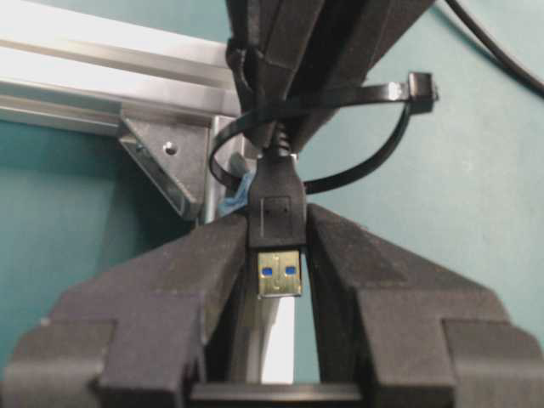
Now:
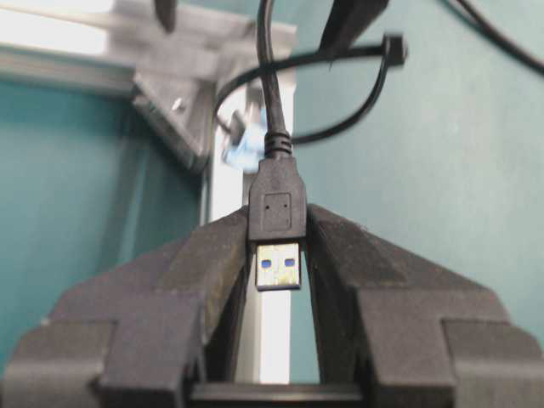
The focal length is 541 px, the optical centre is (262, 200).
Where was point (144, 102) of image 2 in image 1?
[132, 140]
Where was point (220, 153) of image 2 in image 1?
[215, 203]
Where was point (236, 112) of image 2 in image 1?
[234, 155]
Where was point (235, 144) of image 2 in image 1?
[232, 190]
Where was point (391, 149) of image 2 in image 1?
[402, 189]
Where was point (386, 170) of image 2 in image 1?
[397, 213]
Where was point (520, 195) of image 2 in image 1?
[541, 240]
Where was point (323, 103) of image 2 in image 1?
[328, 140]
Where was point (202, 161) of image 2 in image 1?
[195, 209]
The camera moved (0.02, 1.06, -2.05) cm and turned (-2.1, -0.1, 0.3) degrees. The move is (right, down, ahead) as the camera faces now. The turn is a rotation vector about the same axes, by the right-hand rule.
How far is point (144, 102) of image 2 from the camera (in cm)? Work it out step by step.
Match in image 1: (132, 140)
Lens distortion: small
With the camera's turn undone = (132, 140) rotated by (2.1, 0.1, -0.3) degrees = (132, 121)
Disparity in y = 121 − 102 = 19 px
Pixels from centre = 121 − 200 = -79 px
Depth = (focal length × move down − pixels from centre × move ahead) / disparity = (541 × 1.06 − (-79) × (-2.05)) / 19 = (573.46 − 161.95) / 19 = 411.51 / 19 = 21.7 cm
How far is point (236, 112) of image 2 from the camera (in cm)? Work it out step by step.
Match in image 1: (234, 155)
Lens distortion: small
With the camera's turn undone = (234, 155) rotated by (2.1, 0.1, -0.3) degrees = (235, 135)
Disparity in y = 135 − 112 = 23 px
Pixels from centre = 135 − 200 = -65 px
Depth = (focal length × move down − pixels from centre × move ahead) / disparity = (541 × 1.06 − (-65) × (-2.05)) / 23 = (573.46 − 133.25) / 23 = 440.21 / 23 = 19.1 cm
